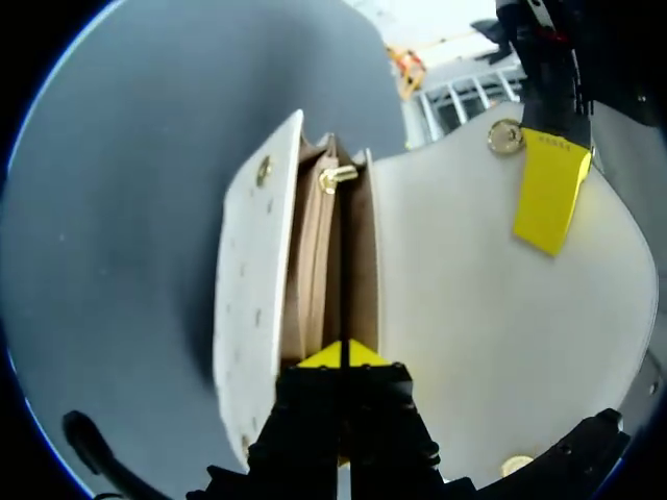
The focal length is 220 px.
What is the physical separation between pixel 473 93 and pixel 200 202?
4058 millimetres

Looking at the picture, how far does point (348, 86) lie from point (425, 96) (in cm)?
346.7

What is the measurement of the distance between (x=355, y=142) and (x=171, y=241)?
294 millimetres

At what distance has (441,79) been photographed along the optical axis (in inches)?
88.49

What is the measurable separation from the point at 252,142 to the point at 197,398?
0.851 feet

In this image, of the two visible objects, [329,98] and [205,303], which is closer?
[205,303]

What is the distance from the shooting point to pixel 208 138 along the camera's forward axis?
159 millimetres

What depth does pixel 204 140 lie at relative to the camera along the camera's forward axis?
6.16 inches

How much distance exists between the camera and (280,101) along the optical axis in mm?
217

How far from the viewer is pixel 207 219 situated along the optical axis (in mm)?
165

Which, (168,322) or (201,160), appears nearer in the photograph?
(168,322)

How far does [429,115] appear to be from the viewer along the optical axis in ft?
8.513

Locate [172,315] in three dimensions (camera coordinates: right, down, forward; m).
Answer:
(-0.141, 0.046, 0.138)

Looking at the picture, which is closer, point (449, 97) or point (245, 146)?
point (245, 146)

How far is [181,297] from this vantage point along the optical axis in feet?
0.478

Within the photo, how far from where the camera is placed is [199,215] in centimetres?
15.9

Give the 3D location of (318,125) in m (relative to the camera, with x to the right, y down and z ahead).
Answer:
(-0.034, -0.181, 0.261)
